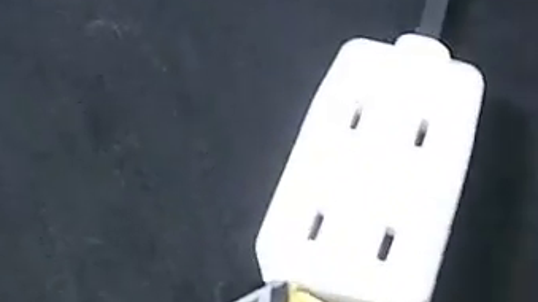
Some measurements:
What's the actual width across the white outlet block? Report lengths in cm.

3.3

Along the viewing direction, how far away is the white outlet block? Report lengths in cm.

13.1

